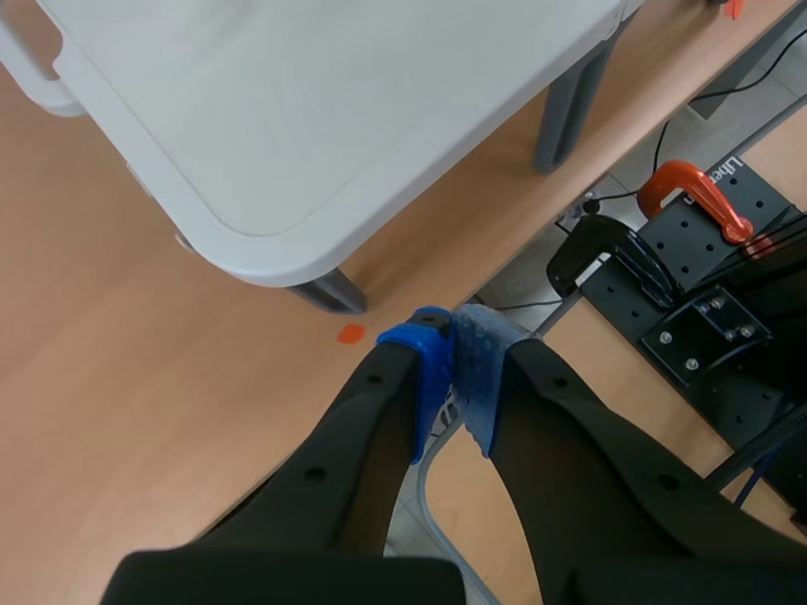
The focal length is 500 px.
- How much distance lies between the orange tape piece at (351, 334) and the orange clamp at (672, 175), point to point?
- 13.3 inches
